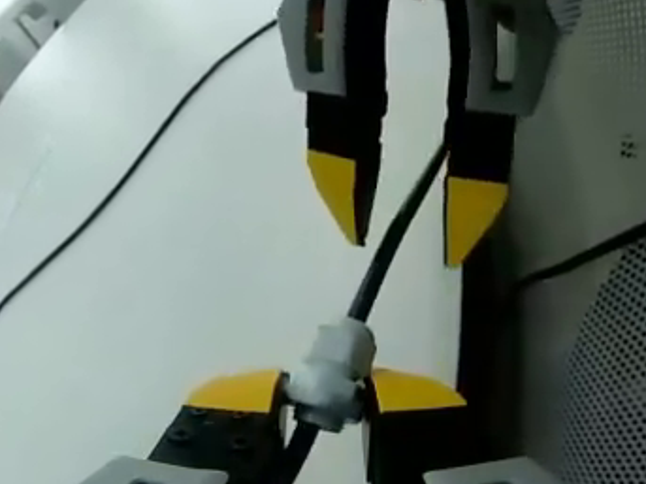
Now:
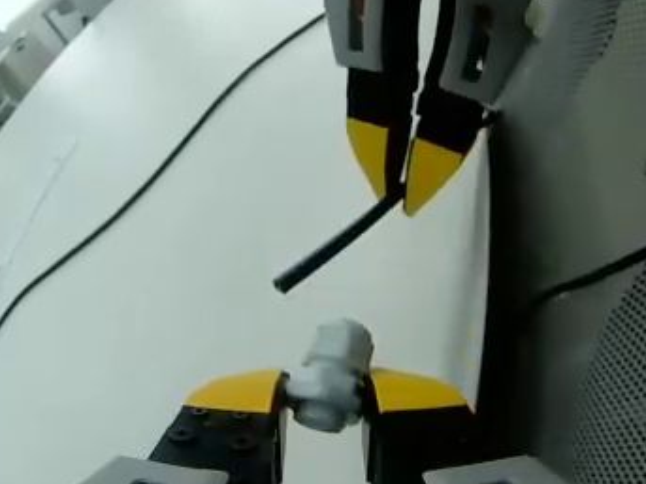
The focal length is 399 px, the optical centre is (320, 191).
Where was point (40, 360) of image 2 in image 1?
[24, 370]
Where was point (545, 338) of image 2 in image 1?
[525, 323]
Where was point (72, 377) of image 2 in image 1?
[55, 385]
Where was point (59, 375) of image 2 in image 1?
[43, 384]
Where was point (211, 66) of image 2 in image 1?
[180, 63]
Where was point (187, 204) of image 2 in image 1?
[159, 204]
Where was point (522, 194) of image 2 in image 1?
hidden
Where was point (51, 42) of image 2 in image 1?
[24, 47]
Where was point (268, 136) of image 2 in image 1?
[237, 131]
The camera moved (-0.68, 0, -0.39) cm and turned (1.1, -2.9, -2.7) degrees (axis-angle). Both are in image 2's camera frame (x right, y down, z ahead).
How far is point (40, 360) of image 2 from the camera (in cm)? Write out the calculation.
Same point in image 1: (24, 370)
Lens distortion: too large to triangulate
Estimated depth ~ 29.8 cm
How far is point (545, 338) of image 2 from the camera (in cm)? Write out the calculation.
Same point in image 1: (525, 323)
Lens distortion: too large to triangulate
Estimated depth ~ 18.4 cm
